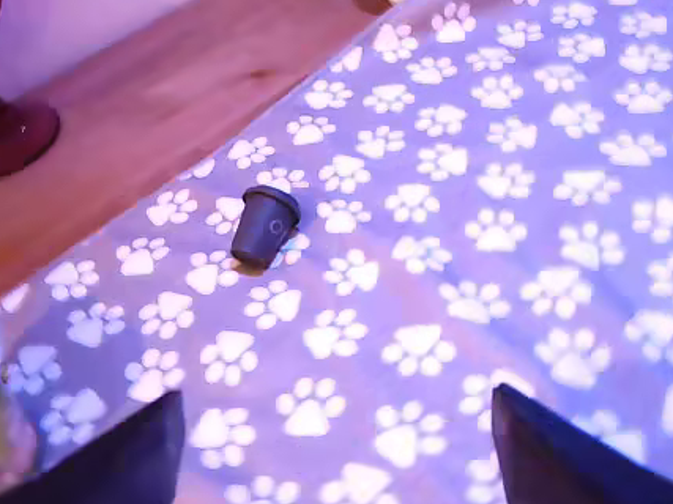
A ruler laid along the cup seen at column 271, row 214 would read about 1.7 inches.
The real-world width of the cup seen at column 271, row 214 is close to 1.2 inches.
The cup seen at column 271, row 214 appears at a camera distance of 15.7 inches.
